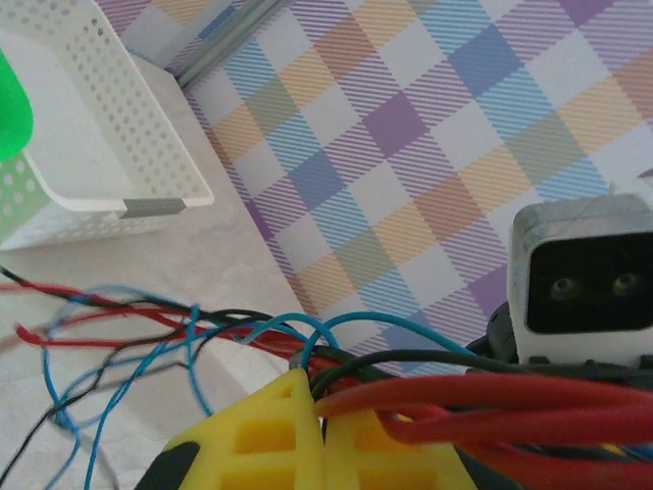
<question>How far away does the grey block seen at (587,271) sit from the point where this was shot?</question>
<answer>12.6 centimeters</answer>
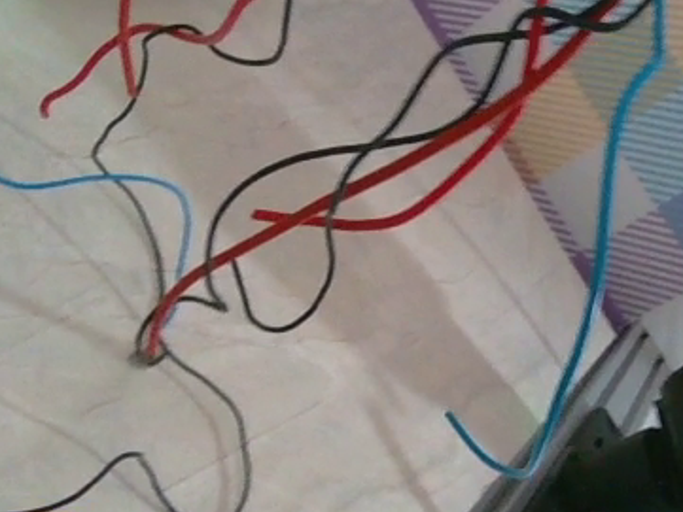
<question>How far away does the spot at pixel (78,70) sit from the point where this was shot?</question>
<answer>35.6 centimeters</answer>
